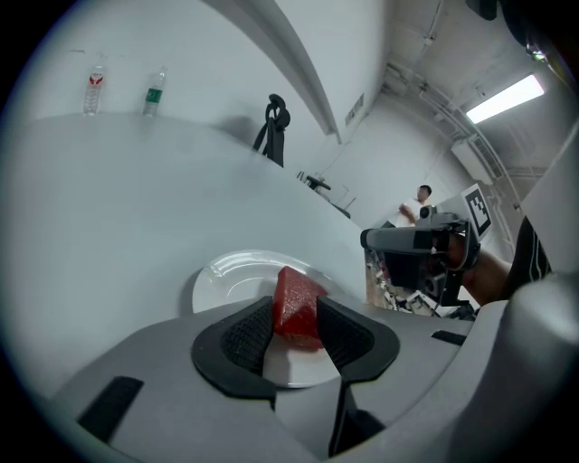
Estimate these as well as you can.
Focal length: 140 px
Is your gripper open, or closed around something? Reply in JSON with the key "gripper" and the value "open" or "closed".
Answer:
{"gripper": "closed"}
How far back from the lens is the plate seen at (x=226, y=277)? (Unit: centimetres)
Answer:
10.3 centimetres.
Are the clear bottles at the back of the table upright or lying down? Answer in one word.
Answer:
Upright
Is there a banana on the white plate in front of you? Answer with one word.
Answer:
No
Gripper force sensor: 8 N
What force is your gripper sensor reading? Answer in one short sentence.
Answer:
My gripper force sensor reads 8 N.
